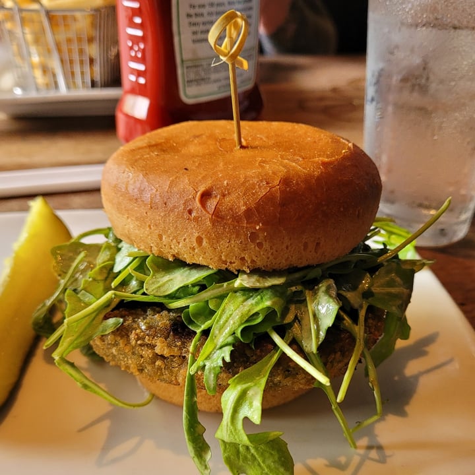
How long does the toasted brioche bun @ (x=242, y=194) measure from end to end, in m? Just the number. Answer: 0.10
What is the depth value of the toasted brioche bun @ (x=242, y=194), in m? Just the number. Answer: 0.28
